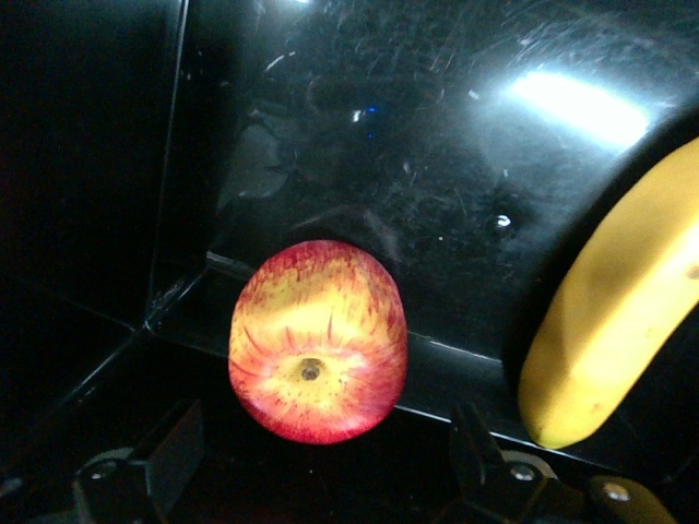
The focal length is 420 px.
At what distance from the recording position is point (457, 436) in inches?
5.50

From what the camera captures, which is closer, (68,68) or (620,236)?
(68,68)

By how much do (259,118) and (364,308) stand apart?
3.74 inches

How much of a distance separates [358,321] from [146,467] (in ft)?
0.239

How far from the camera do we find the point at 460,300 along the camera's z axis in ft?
0.663

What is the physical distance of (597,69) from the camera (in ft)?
0.531

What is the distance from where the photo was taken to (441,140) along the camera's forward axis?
0.176 metres

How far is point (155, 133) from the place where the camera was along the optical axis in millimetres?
176

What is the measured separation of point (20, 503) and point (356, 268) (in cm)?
11.1

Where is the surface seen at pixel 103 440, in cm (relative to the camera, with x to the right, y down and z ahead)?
(-9.8, 6.8, 16.4)

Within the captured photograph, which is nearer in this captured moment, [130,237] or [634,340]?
[634,340]

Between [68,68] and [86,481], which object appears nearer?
[86,481]

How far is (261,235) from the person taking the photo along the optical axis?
19.8cm

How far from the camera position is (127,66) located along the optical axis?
14.9 centimetres

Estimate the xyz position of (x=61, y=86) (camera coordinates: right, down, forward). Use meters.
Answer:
(-0.087, -0.054, 0.125)

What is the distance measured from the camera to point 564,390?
0.177 meters

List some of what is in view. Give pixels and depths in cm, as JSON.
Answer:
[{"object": "banana", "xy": [623, 307], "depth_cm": 15.7}, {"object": "glossy box floor", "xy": [437, 163], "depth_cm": 17.9}]

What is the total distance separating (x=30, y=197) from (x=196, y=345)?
4.57 inches
